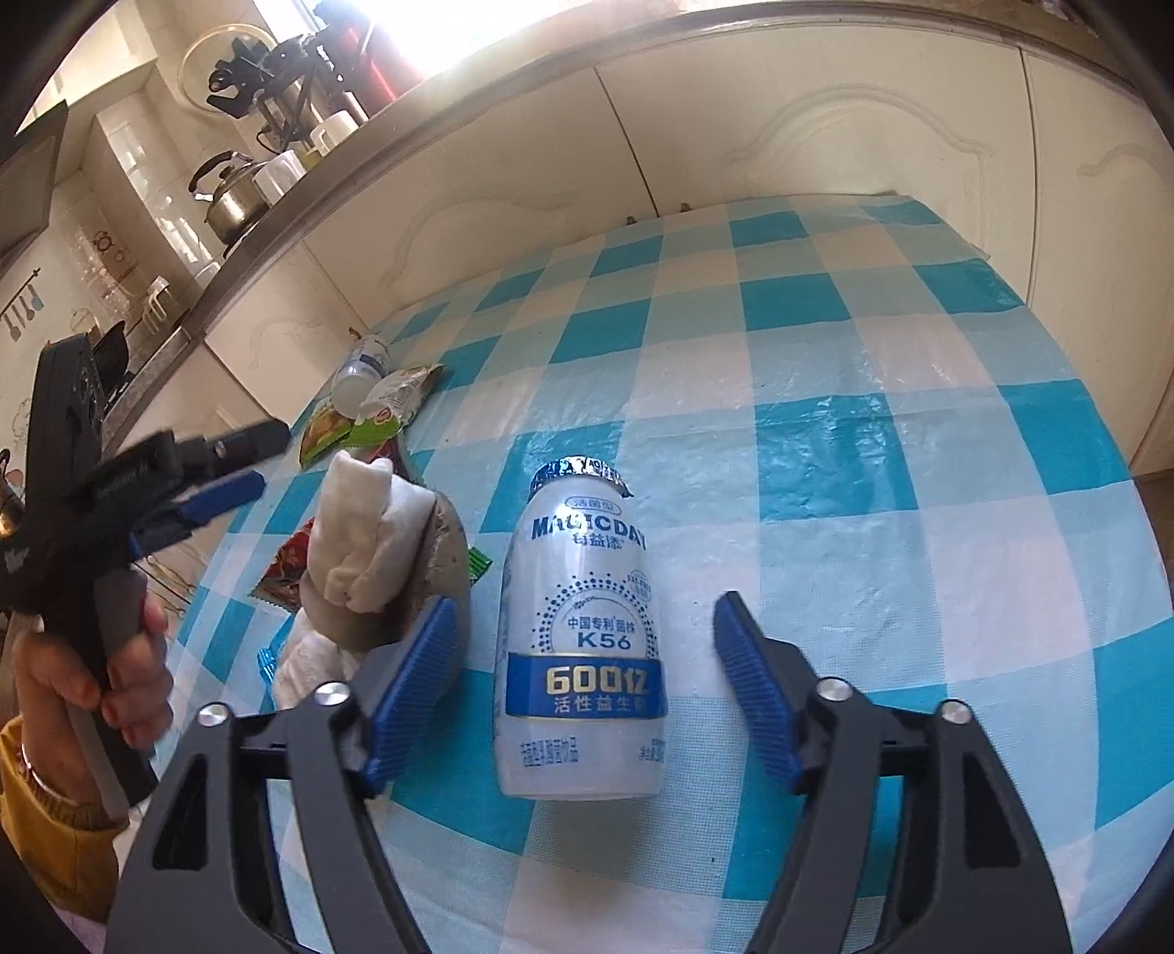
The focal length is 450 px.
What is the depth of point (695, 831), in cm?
8.7
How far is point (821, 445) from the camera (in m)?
0.148
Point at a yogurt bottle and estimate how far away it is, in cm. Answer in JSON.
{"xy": [580, 704], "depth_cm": 7.9}
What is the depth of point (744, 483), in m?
0.151
